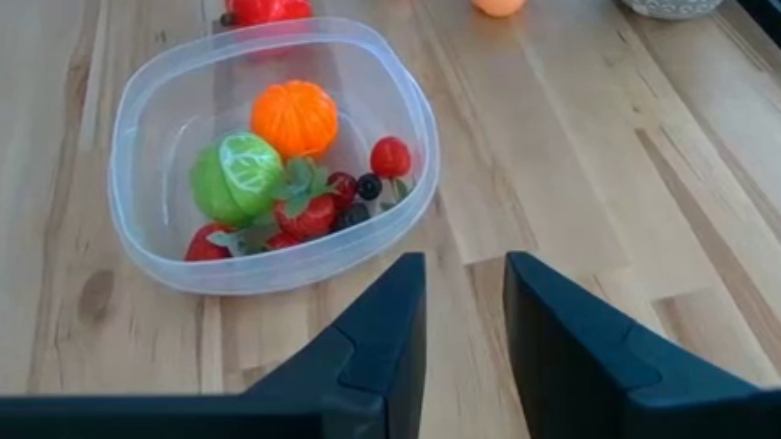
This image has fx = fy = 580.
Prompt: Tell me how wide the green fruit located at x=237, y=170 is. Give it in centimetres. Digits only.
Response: 4.8

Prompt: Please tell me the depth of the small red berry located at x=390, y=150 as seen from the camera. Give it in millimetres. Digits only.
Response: 333

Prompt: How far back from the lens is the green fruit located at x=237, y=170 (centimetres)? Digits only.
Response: 29.4

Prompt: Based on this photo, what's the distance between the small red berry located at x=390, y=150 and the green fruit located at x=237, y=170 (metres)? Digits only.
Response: 0.087

